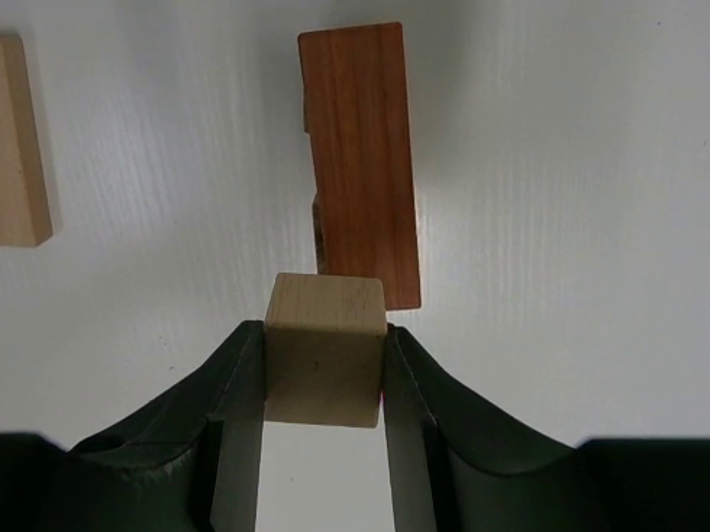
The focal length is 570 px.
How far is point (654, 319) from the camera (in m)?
0.262
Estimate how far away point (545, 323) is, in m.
0.267
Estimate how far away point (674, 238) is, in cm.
24.7
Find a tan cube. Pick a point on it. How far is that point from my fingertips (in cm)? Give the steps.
Where the fingertips would meet: pixel (321, 340), depth ≈ 14.9 cm
Tan cube: pixel (326, 319), depth ≈ 13.8 cm
Ahead = object depth - fingertip depth = 13.8 - 14.9 = -1.1 cm
Right of the fingertips ≈ 0.1 cm
Down from the fingertips ≈ -0.7 cm
Total distance = sqrt(ahead^2 + right^2 + down^2) = sqrt((-1.1)^2 + 0.1^2 + (-0.7)^2) = 1.3 cm
